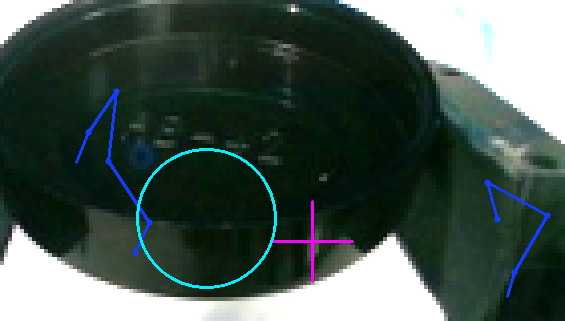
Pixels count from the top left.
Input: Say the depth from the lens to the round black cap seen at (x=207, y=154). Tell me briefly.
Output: It's 9.9 centimetres away.
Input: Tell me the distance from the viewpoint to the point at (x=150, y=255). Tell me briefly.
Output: 7.3 centimetres or so.
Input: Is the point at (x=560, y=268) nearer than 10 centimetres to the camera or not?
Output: Yes.
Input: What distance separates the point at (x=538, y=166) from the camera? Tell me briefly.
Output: Somewhere near 8.1 centimetres.
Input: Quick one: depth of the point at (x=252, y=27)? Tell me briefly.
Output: It's about 10.8 centimetres away.
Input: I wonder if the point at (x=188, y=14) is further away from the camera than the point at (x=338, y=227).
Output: Yes.
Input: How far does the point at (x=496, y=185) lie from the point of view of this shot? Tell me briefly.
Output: The depth is 8.2 centimetres.
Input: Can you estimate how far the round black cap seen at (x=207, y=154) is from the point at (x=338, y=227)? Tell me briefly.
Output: They're about 2.8 centimetres apart.
